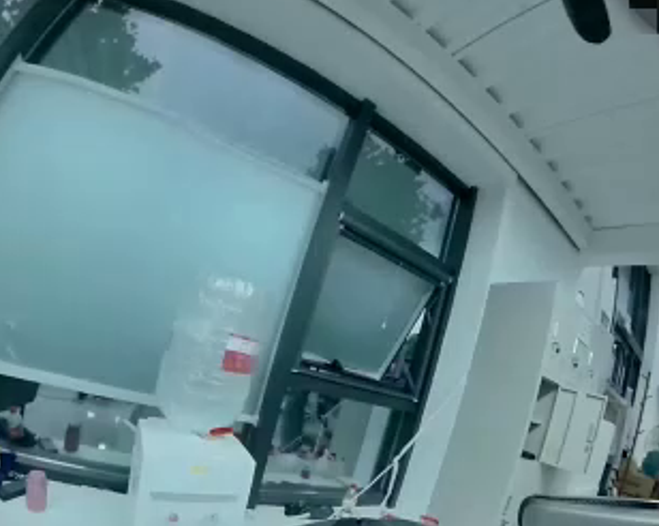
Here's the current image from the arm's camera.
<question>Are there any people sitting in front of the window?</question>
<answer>No, nobody is sitting in front of the window.</answer>
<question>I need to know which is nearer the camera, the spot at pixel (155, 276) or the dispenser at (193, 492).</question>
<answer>the dispenser at (193, 492)</answer>
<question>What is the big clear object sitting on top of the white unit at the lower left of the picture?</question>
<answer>It's a large clear water bottle on a water dispenser.</answer>
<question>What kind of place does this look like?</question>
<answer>An indoor room with large windows</answer>
